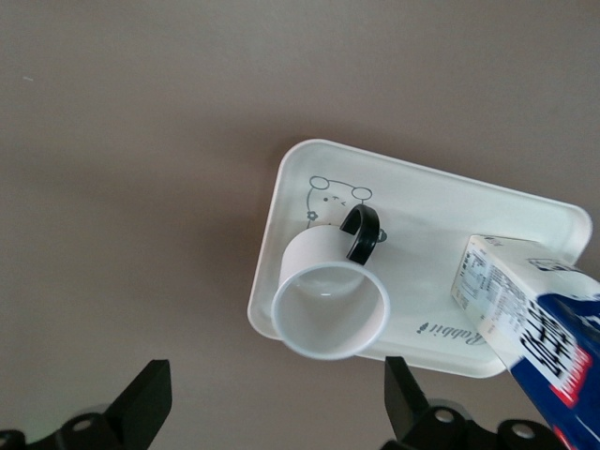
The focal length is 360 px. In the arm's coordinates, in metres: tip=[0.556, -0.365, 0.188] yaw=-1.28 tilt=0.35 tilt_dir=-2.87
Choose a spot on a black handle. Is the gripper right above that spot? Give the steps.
Black handle: pixel (361, 219)
Going straight down, the gripper lands at: (292, 204)
Offset right in the image: about 0.057 m
Offset up in the image: about 0.007 m (measured in the arm's xy plane; from this camera angle, the point appears below the landing spot)
Image right, in the arm's axes = (cos(yaw), sin(yaw)) = (cos(-1.28), sin(-1.28)) = (0.287, -0.958)
Image up, in the arm's axes = (-sin(yaw), cos(yaw)) = (0.958, 0.287)
Move = offset right * image right + offset up * image up = 0.057 * (0.287, -0.958) + 0.007 * (0.958, 0.287) = (0.023, -0.053) m
Target = tip + move = (0.556, -0.365) + (0.023, -0.053) = (0.579, -0.418) m
Length of the move = sqrt(0.023^2 + (-0.053)^2) = 0.058 m
Lined up (within 0.02 m)? 0.058 >= 0.02, so no
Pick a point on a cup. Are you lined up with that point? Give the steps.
Cup: pixel (330, 309)
Going straight down, the gripper lands at: (292, 204)
Offset right in the image: about 0.037 m
Offset up in the image: about -0.107 m
Image right, in the arm's axes = (cos(yaw), sin(yaw)) = (cos(-1.28), sin(-1.28)) = (0.287, -0.958)
Image up, in the arm's axes = (-sin(yaw), cos(yaw)) = (0.958, 0.287)
Move = offset right * image right + offset up * image up = 0.037 * (0.287, -0.958) + (-0.107) * (0.958, 0.287) = (-0.092, -0.066) m
Target = tip + move = (0.556, -0.365) + (-0.092, -0.066) = (0.464, -0.431) m
Length of the move = sqrt((-0.092)^2 + (-0.066)^2) = 0.113 m
Lined up (within 0.02 m)? 0.113 >= 0.02, so no
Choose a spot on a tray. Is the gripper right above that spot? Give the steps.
Tray: pixel (429, 210)
Going straight down, the gripper lands at: (292, 204)
Offset right in the image: about 0.133 m
Offset up in the image: about -0.009 m
Image right, in the arm's axes = (cos(yaw), sin(yaw)) = (cos(-1.28), sin(-1.28)) = (0.287, -0.958)
Image up, in the arm's axes = (-sin(yaw), cos(yaw)) = (0.958, 0.287)
Move = offset right * image right + offset up * image up = 0.133 * (0.287, -0.958) + (-0.009) * (0.958, 0.287) = (0.030, -0.130) m
Target = tip + move = (0.556, -0.365) + (0.030, -0.130) = (0.586, -0.495) m
Length of the move = sqrt(0.030^2 + (-0.130)^2) = 0.133 m
Lined up (within 0.02 m)? 0.133 >= 0.02, so no
